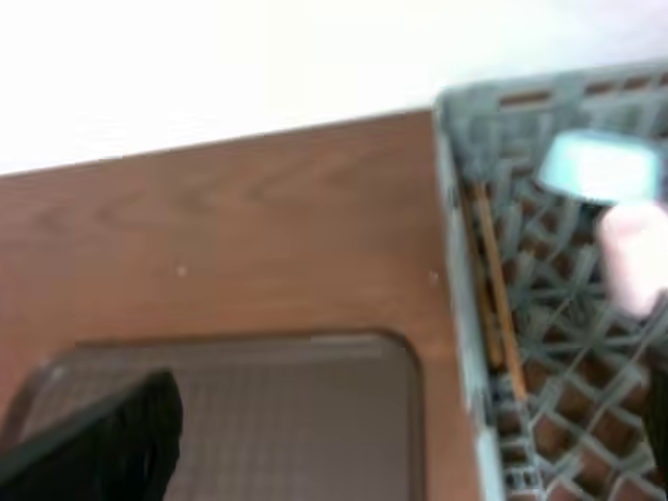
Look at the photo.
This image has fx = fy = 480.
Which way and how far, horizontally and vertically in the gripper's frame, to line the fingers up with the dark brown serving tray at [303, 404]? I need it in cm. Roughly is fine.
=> 10 cm left / 26 cm down
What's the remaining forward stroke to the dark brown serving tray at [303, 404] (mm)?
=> around 273 mm
